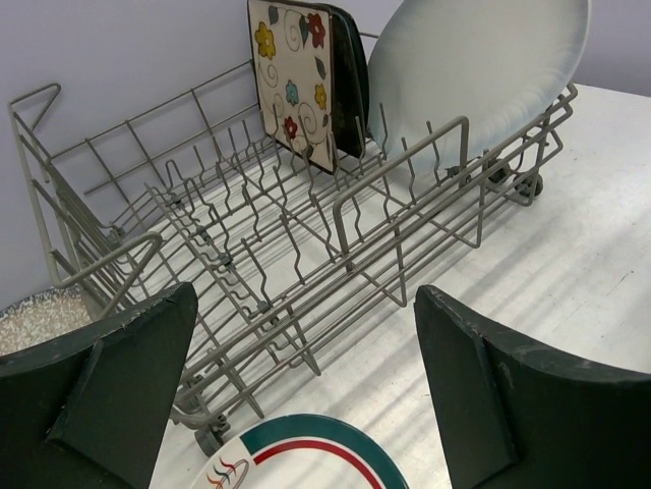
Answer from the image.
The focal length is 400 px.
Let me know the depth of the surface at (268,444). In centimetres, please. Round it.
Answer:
35 centimetres
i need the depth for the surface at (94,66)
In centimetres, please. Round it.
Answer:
52 centimetres
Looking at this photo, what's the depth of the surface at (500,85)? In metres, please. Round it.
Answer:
0.40 metres
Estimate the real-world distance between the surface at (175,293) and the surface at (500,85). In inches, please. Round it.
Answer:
16 inches
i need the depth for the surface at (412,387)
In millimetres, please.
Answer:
374 millimetres
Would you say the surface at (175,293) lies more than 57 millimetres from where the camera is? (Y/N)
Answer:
Y
